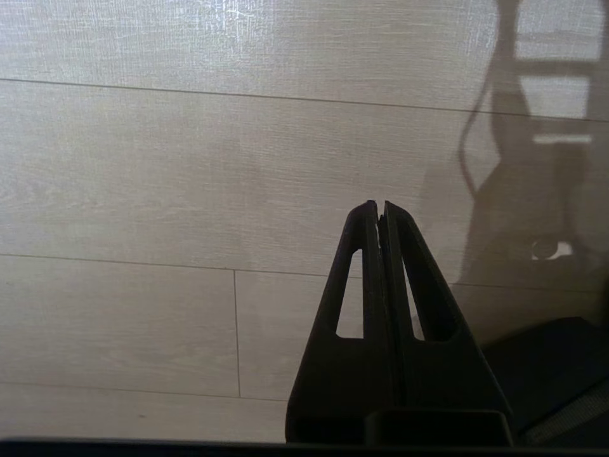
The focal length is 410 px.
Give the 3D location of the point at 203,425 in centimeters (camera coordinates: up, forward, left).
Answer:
(-28.0, 59.5, 14.2)

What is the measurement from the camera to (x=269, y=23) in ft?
1.281

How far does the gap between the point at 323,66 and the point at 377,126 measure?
0.078 metres

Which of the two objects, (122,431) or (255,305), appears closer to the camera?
(255,305)

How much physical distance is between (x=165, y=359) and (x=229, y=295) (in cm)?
13.7

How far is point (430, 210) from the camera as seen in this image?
1.453 ft

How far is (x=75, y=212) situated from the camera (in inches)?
19.13

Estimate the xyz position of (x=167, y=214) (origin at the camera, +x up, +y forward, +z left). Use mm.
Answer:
(16, 475, 151)

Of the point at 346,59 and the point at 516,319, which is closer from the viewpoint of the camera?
the point at 346,59

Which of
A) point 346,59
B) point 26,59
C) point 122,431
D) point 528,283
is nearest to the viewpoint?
point 346,59

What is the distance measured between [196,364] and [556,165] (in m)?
0.494

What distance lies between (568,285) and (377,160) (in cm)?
27.6

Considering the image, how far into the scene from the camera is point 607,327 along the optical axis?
46.8 cm

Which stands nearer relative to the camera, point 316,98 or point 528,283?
point 316,98

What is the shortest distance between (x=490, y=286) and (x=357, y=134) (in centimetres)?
23.9

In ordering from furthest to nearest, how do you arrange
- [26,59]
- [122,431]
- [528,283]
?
[122,431], [528,283], [26,59]

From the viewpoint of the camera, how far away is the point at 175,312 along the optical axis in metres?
0.524

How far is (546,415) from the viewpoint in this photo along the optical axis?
0.298 metres

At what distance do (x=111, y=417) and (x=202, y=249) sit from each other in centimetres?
31.2

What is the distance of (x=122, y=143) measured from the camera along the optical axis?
17.69 inches

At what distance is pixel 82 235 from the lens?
496 millimetres

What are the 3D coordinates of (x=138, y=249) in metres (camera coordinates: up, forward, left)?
(-0.024, 0.495, 0.190)

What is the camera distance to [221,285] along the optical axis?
503mm
